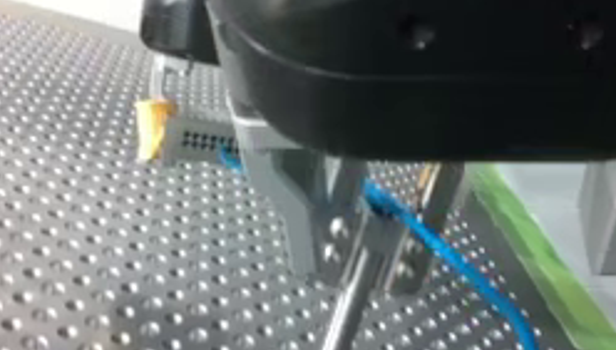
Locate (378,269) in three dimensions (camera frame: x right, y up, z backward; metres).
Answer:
(0.018, -0.024, -0.187)

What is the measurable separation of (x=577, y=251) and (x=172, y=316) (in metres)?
0.35

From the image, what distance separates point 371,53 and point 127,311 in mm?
273

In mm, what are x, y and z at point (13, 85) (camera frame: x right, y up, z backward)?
(-200, 61, -554)

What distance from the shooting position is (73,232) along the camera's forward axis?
386 millimetres

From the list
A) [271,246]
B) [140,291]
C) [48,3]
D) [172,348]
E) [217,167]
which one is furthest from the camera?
[48,3]

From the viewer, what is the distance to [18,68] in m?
0.59

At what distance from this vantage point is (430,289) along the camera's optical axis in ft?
1.41

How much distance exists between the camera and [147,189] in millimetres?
453

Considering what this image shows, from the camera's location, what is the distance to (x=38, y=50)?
643mm

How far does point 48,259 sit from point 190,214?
3.75 inches

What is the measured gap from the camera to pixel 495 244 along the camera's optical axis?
52.6cm

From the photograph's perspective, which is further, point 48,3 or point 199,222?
point 48,3

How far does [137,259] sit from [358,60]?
12.13 inches

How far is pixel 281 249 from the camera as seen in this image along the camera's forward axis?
0.43 m

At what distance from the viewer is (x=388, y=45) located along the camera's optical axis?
0.280ft

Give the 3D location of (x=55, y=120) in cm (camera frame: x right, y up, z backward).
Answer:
(-16.1, 3.5, -51.7)

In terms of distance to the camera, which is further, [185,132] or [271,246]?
[271,246]

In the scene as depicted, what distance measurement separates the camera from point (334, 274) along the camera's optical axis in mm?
185

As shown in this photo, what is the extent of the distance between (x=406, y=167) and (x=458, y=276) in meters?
0.18

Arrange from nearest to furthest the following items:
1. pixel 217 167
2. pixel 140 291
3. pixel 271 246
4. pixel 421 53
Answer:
pixel 421 53 < pixel 140 291 < pixel 271 246 < pixel 217 167

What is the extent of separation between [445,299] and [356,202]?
25.8 cm

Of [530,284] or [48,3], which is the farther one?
[48,3]
